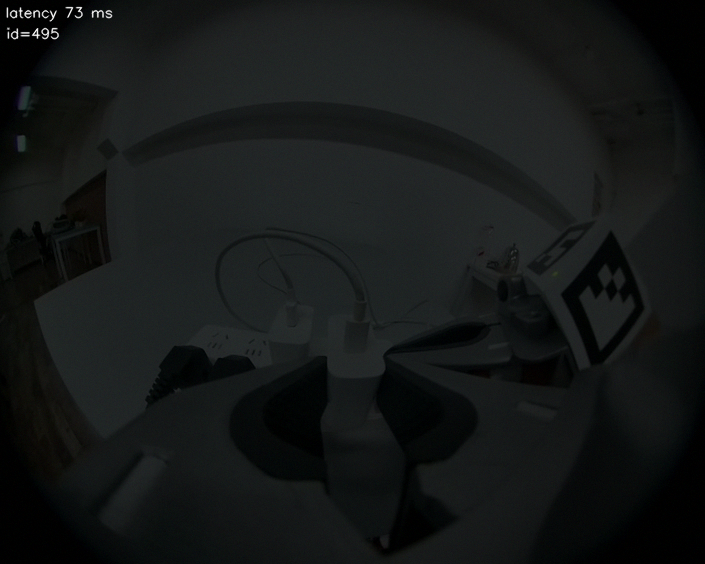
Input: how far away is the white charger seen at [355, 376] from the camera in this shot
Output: 8.2 cm
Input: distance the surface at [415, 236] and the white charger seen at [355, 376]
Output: 105.4 cm
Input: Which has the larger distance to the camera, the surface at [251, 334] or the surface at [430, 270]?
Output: the surface at [430, 270]
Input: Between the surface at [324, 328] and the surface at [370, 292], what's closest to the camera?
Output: the surface at [324, 328]
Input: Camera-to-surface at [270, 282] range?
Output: 35.6 cm
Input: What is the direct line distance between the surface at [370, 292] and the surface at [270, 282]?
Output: 23.3 cm
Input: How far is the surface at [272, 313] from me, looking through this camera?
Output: 26.1 cm
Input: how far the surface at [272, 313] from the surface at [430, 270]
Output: 106.3 cm
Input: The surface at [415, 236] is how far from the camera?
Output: 99.9 cm
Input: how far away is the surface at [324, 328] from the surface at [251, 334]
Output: 11.4 cm
